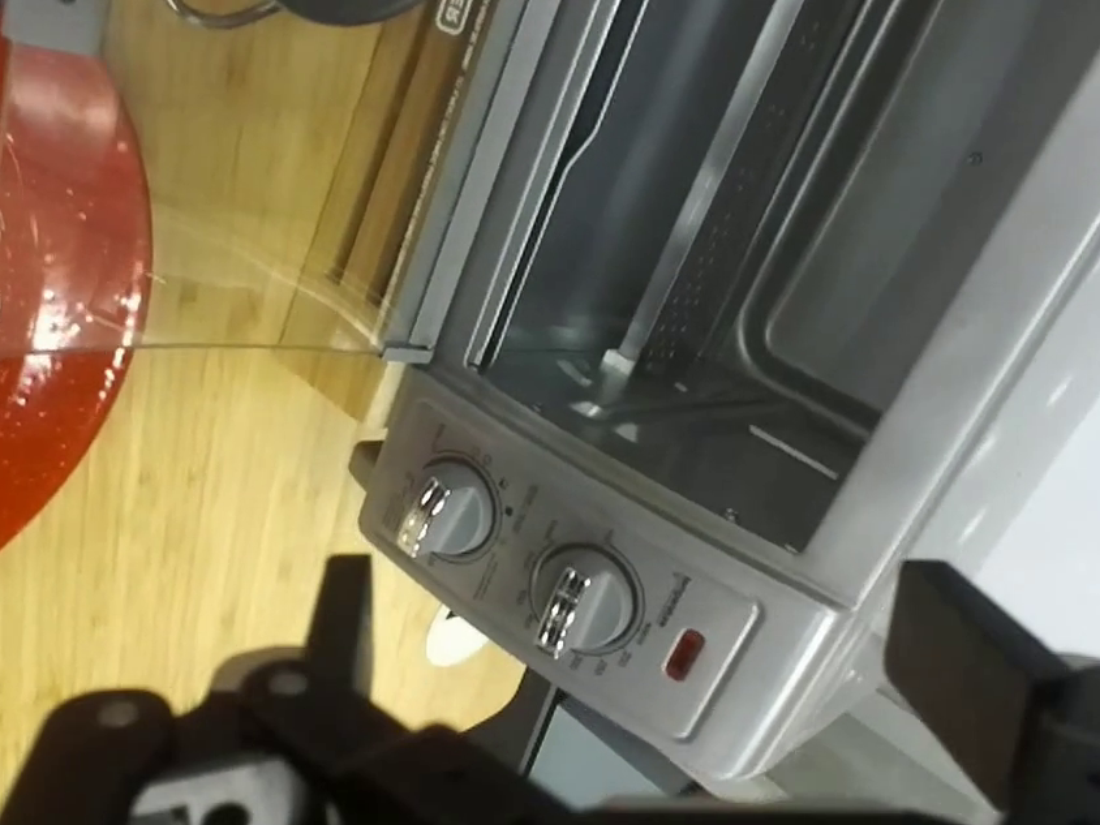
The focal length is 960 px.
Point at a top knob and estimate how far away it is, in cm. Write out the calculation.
Pixel: (446, 525)
Opposite edges: (415, 498), (489, 535)
Apparent span = √((489 - 415)² + (535 - 498)²) = 83 px
Actual span ≈ 3.1 cm
Depth = focal length × actual span / apparent span = 960 × 3.1 / 83 = 35.9 cm
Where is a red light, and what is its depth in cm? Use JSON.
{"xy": [690, 643], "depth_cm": 32.0}
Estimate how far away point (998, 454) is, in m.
0.328
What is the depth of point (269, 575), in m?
0.505
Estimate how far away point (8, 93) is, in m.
0.283
